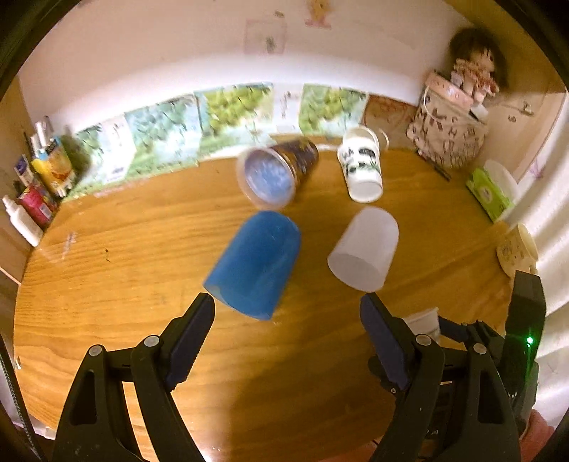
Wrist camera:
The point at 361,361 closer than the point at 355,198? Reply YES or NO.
YES

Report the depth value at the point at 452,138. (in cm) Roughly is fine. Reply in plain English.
From where the picture was taken, the point at 452,138 is about 36 cm away.

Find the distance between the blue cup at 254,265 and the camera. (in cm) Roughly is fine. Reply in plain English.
Relative to the camera, the blue cup at 254,265 sits at a depth of 19 cm.

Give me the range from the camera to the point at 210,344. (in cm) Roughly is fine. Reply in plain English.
The depth at the point at 210,344 is 20 cm.

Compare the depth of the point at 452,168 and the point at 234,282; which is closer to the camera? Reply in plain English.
Between the point at 234,282 and the point at 452,168, the nearer to the camera turns out to be the point at 234,282.

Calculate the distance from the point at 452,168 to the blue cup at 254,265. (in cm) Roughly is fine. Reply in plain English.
A straight line from the point at 452,168 to the blue cup at 254,265 would be 58 cm long.

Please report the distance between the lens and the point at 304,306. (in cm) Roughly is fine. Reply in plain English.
The distance between the lens and the point at 304,306 is 23 cm.

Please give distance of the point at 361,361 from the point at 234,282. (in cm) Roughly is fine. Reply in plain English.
The estimated distance from the point at 234,282 to the point at 361,361 is 16 cm.

